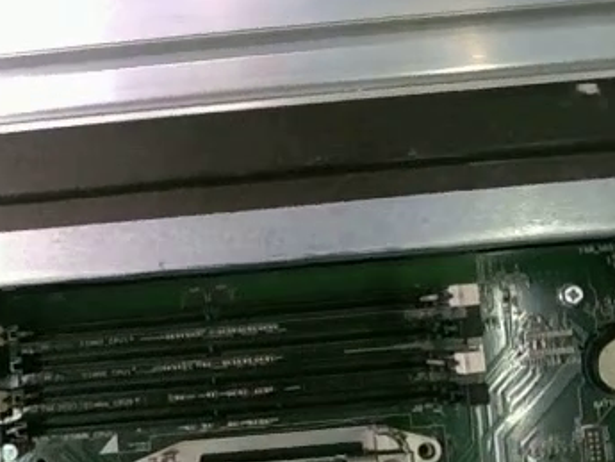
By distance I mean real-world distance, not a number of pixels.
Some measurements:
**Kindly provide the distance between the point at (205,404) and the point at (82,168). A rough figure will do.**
About 16 centimetres, straight-line.

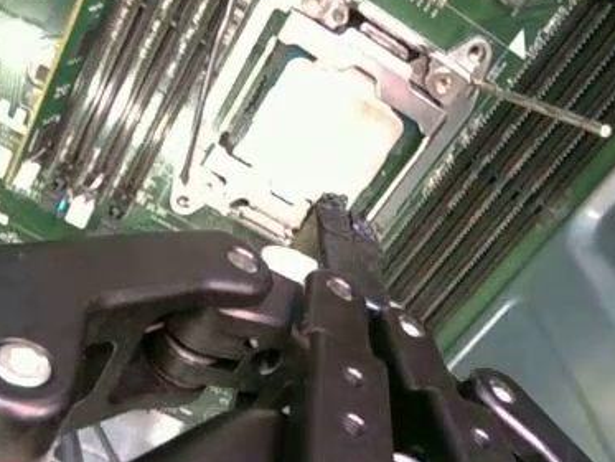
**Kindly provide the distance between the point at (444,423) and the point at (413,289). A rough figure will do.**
About 16 centimetres, straight-line.

